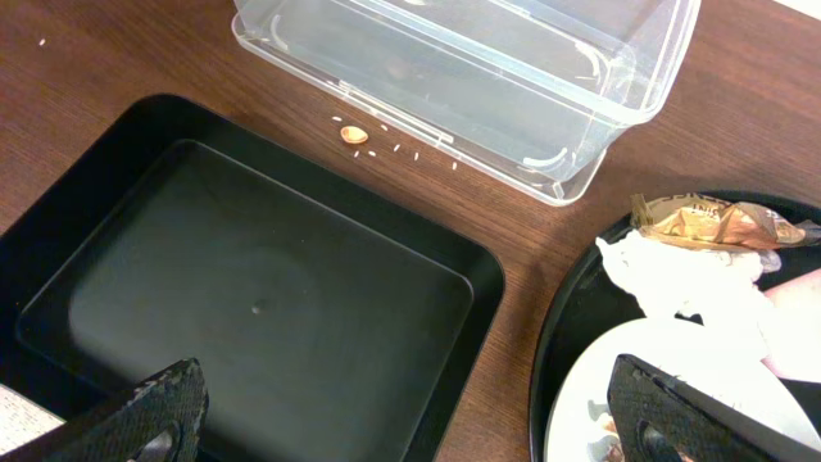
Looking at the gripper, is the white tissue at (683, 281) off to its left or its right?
Right

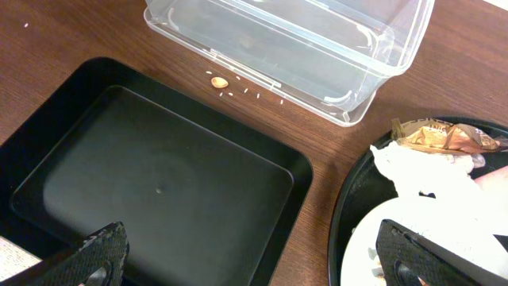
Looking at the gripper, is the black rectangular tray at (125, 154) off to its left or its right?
Left

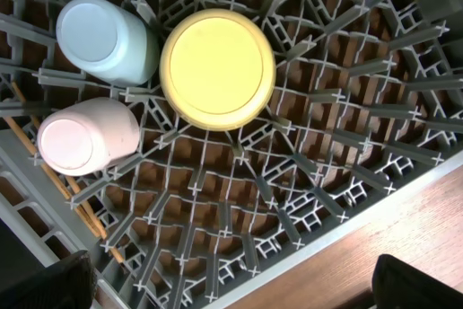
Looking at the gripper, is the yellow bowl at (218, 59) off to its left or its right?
Left

